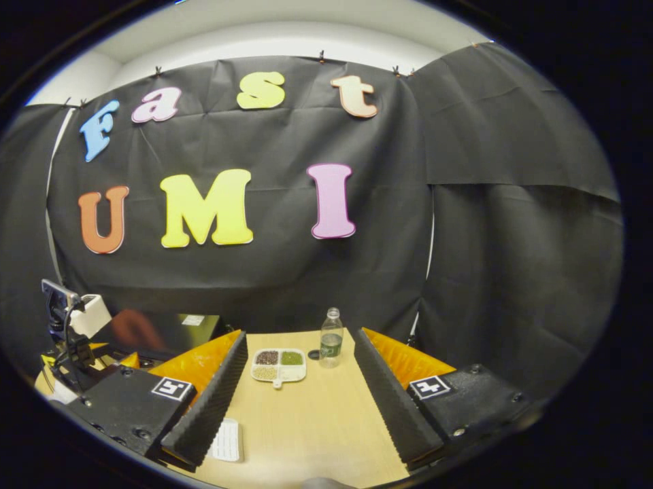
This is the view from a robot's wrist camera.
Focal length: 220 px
> Measure how far the surface at x=390, y=138 and the surface at x=429, y=212 are from each other. [centimetres] Return JSON.
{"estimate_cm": 38.1}
> Could you estimate how far the food tray at pixel x=278, y=365 is from the camera? [centimetres] Return JSON.
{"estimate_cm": 51.8}
> Where along the depth axis is the surface at x=233, y=185, counting from the camera? [centimetres] Return JSON.
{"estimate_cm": 67.2}
